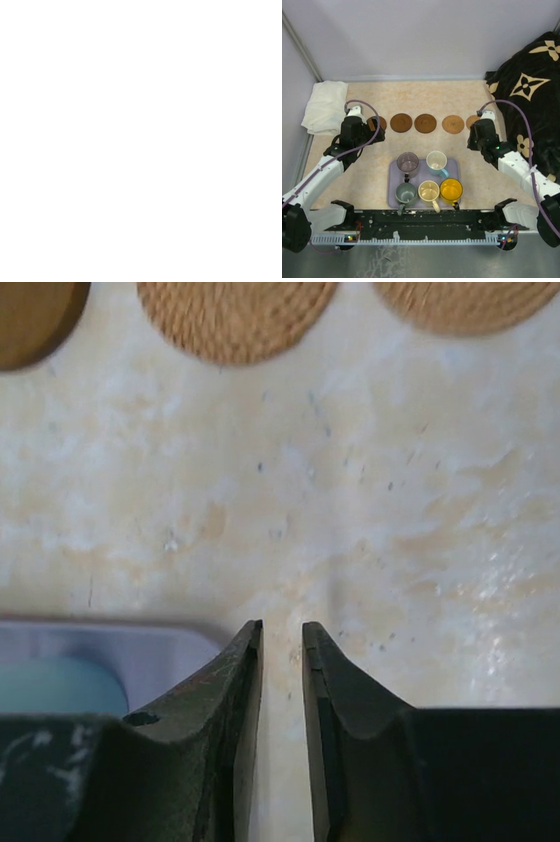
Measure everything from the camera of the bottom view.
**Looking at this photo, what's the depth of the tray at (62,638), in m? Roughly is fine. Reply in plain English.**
The tray at (62,638) lies at roughly 0.26 meters from the camera.

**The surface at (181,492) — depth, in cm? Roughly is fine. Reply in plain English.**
The z-distance from the camera to the surface at (181,492) is 24 centimeters.

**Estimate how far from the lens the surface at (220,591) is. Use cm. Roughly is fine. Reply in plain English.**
The camera sees the surface at (220,591) at a depth of 24 centimeters.

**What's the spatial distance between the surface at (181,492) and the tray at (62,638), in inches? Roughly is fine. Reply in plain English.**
A string stretched from the surface at (181,492) to the tray at (62,638) would measure 4 inches.

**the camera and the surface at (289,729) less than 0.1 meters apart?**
nope

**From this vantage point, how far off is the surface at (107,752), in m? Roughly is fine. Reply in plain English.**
The estimated depth of the surface at (107,752) from the camera is 0.03 meters.

